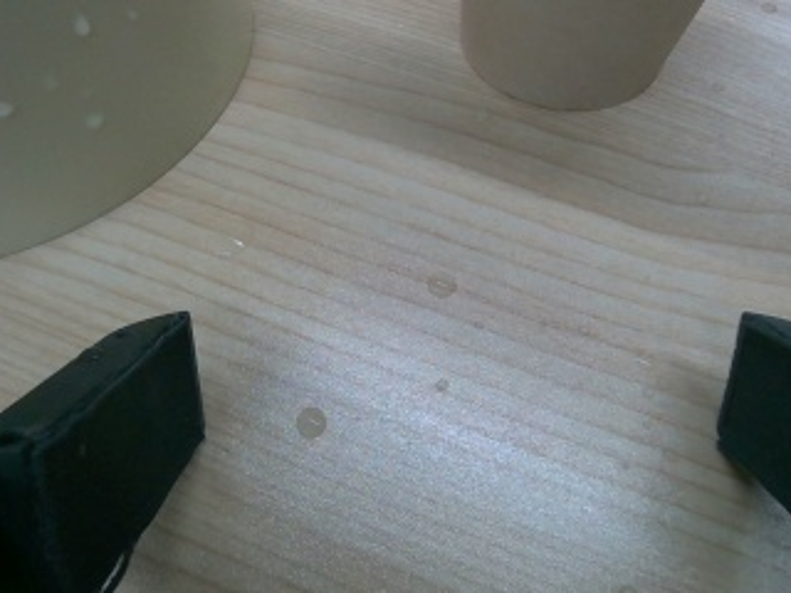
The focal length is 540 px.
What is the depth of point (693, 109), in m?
0.132
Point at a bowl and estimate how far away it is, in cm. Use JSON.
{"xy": [48, 112], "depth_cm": 9.4}
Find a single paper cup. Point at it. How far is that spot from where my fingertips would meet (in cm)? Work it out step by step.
Where the fingertips would meet: pixel (453, 328), depth: about 11.2 cm
Single paper cup: pixel (574, 40), depth: about 11.3 cm
Ahead = object depth - fingertip depth = 11.3 - 11.2 = 0.1 cm
Right of the fingertips: about 2.6 cm
Down from the fingertips: about -6.0 cm
Straight-line distance = sqrt(ahead^2 + right^2 + down^2) = sqrt(0.1^2 + 2.6^2 + (-6.0)^2) = 6.5 cm
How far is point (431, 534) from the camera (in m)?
0.090
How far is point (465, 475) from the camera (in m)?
0.094
